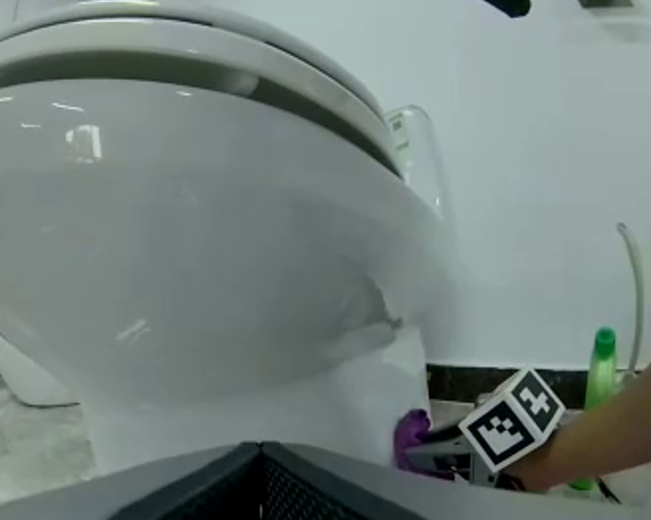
What is the depth value of the surface at (461, 268)? Answer in a sentence. Answer: Its depth is about 0.761 metres.
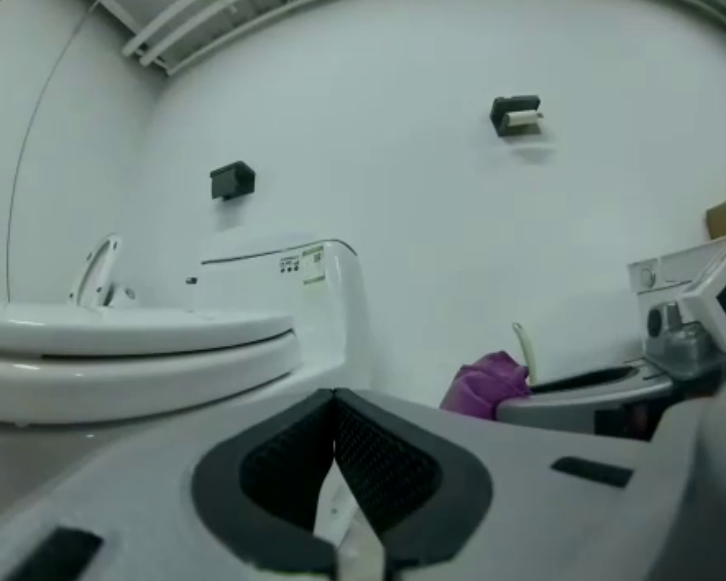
What is the depth value of the surface at (335, 58)? Answer in a sentence. Answer: Its depth is about 0.930 metres.
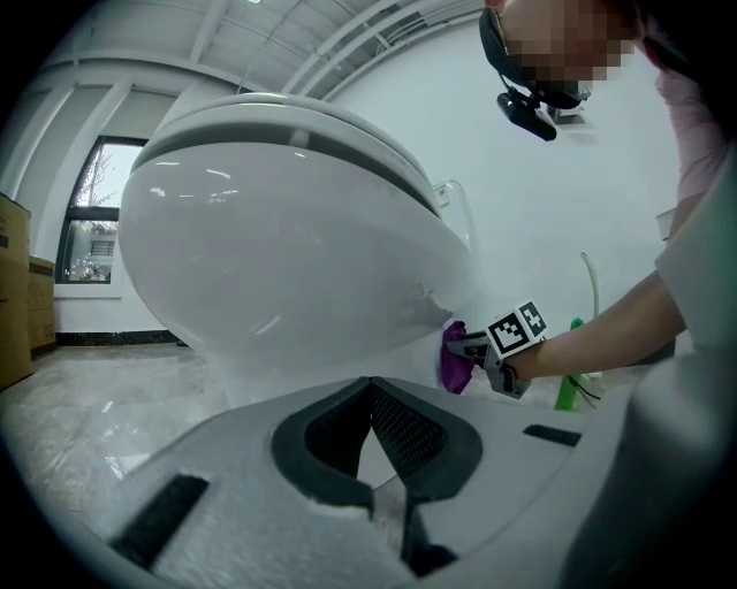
What is the depth value of the surface at (328, 135)? Answer in a sentence. Answer: Its depth is about 0.087 metres.
